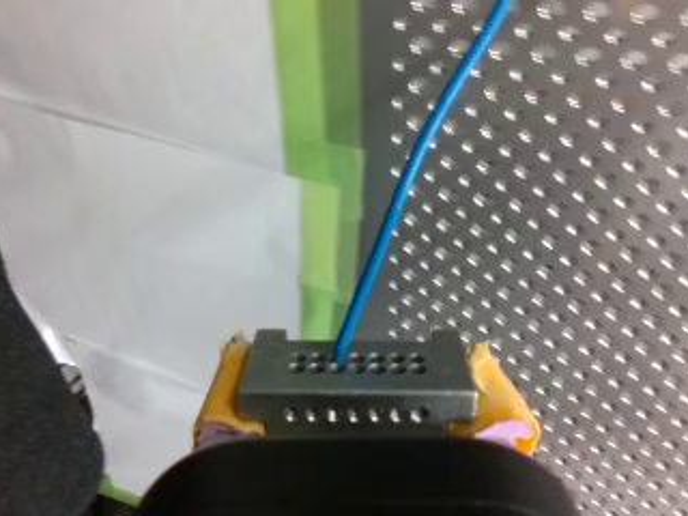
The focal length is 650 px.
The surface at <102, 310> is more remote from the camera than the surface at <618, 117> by 0.275 m.
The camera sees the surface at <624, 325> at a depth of 0.367 m.
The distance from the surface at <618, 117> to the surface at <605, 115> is 0.006 m.
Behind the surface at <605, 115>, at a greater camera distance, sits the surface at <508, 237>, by 0.055 m.
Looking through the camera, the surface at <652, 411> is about 0.391 m away.
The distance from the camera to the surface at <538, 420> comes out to 0.429 m.
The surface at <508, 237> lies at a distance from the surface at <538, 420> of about 0.140 m.
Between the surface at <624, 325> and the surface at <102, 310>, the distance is 0.435 m.
